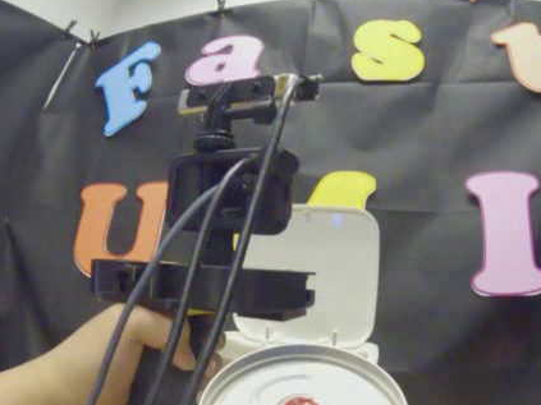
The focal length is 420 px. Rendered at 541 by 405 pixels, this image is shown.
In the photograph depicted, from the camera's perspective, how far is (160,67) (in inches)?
47.12

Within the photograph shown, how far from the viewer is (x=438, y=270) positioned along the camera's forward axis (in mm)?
776

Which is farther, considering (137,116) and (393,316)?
(137,116)

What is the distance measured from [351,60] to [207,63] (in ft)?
1.365

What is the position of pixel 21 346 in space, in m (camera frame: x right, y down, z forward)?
(-0.760, 0.438, 0.992)

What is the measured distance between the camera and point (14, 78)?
1.091m

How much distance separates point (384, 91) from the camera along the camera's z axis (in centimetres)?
97.6

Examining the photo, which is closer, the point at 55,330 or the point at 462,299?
the point at 462,299

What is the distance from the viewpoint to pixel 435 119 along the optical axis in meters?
0.910

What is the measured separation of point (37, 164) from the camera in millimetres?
1138

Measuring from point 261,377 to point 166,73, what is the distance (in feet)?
4.044

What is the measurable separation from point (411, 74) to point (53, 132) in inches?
41.82

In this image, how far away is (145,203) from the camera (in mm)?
1032

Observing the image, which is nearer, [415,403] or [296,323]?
[296,323]

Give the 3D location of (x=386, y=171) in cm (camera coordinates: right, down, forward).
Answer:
(25.5, -8.3, 89.0)

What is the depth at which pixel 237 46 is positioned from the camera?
1167 millimetres

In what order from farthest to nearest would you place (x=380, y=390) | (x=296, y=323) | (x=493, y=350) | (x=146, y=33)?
(x=146, y=33) > (x=493, y=350) > (x=296, y=323) > (x=380, y=390)

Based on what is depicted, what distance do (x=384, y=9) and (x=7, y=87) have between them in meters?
1.162

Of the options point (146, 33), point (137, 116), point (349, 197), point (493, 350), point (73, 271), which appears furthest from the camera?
point (146, 33)

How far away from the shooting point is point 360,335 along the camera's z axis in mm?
466

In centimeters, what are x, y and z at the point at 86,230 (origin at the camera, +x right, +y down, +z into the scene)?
(-50.2, 6.7, 104.4)

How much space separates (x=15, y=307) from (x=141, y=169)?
0.596 meters

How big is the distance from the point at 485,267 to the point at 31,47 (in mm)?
1531
